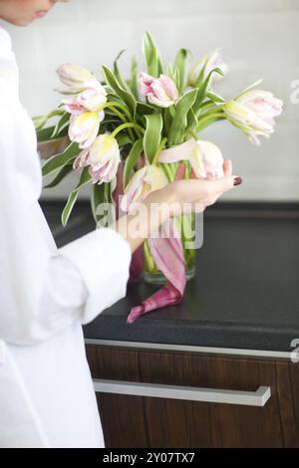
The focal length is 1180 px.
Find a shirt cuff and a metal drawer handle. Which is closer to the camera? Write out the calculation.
Shirt cuff: at (101, 268), depth ≈ 171.9 cm
Metal drawer handle: at (185, 393), depth ≈ 204.5 cm
Depths: 171.9 < 204.5
Closer: shirt cuff
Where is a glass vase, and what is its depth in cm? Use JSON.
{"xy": [186, 248], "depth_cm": 223.0}
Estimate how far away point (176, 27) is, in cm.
252.3
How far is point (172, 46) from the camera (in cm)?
254.0
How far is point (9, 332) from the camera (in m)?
1.72
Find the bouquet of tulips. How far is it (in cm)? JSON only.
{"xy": [148, 138], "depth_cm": 207.4}
